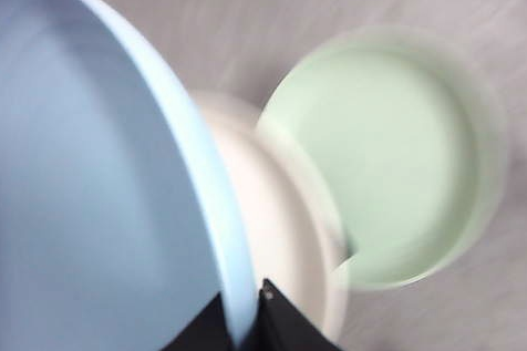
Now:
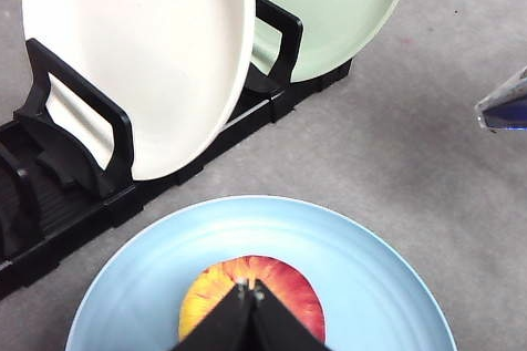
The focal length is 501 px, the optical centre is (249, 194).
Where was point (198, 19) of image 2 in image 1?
hidden
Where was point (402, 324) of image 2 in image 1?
out of view
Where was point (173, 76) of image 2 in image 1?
hidden
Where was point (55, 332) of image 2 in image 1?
out of view
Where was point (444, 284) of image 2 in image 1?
out of view
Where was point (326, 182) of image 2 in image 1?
out of view
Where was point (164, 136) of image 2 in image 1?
out of view
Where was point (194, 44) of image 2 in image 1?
hidden
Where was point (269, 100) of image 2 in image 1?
hidden
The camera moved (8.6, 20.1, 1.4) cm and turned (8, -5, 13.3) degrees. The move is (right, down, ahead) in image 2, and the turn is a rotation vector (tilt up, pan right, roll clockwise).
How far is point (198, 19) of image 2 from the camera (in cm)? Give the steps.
In image 1: hidden, so can't triangulate
Depth by eye ≈ 28.7 cm
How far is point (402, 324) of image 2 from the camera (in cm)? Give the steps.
In image 1: out of view, so can't triangulate
Depth by eye ≈ 29.1 cm
